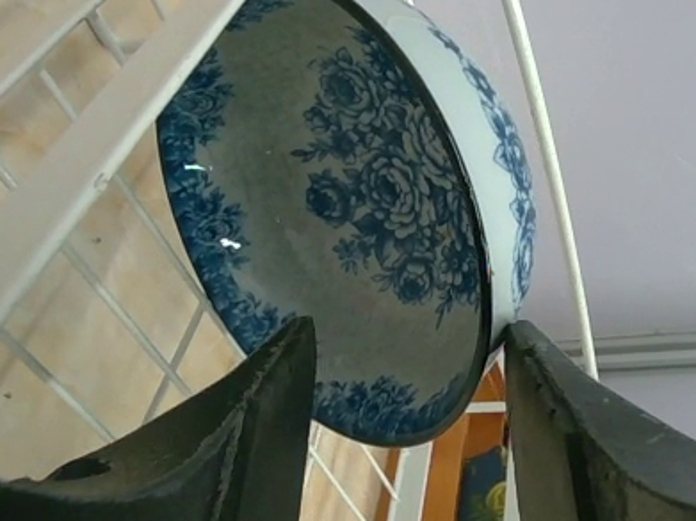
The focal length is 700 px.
Which one is more distant from the lens: the surface at 214,388 or the surface at 501,324? Answer in a sentence. Answer: Of the surface at 214,388 and the surface at 501,324, the one with the larger depth is the surface at 501,324.
Determine the distance from the surface at 95,192 to the surface at 501,324. Answer in a sentence. Answer: A string stretched from the surface at 95,192 to the surface at 501,324 would measure 81 millimetres.
Based on this photo, what's the distance between the surface at 212,328 and the surface at 248,329? Answer in a sentence. Answer: In the real scene, the surface at 212,328 and the surface at 248,329 are separated by 89 millimetres, point to point.
How much distance lies between the surface at 214,388 and the surface at 636,335, point to point? Answer in a sentence. Answer: The distance of the surface at 214,388 from the surface at 636,335 is about 666 millimetres.
Which is further off, the surface at 387,187 or the surface at 248,329? Answer in a sentence. Answer: Seen from the camera, of the surface at 387,187 and the surface at 248,329 the further one is the surface at 248,329.
How far away does the surface at 636,335 sit from the point where this was shot? Answer in a sentence. Answer: The surface at 636,335 lies at roughly 689 millimetres from the camera.
